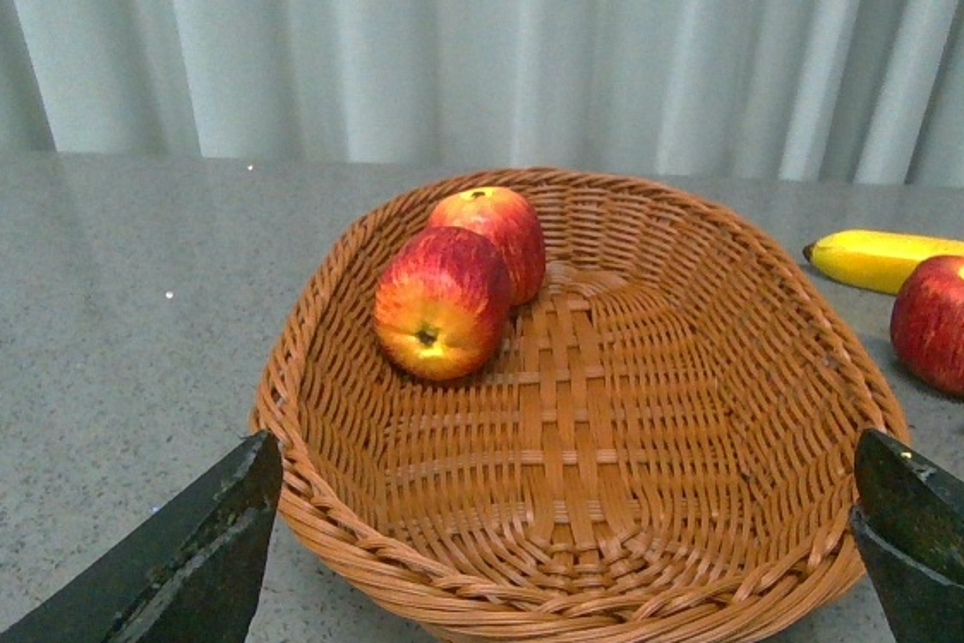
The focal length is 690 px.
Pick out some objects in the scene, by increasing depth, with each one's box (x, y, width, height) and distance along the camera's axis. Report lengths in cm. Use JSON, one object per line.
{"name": "red apple", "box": [374, 226, 137, 155], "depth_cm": 30.1}
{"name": "red apple", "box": [427, 187, 118, 118], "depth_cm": 36.0}

